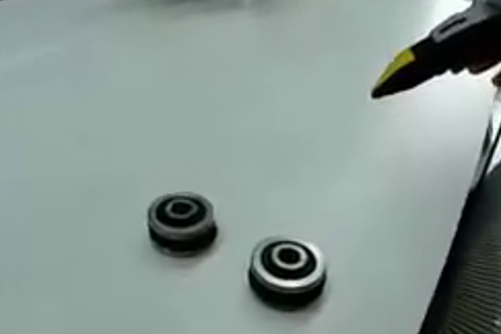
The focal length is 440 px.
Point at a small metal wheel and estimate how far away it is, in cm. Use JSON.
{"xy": [289, 271], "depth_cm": 23.4}
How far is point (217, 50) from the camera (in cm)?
57.6
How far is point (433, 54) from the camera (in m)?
0.32
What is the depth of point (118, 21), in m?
0.67
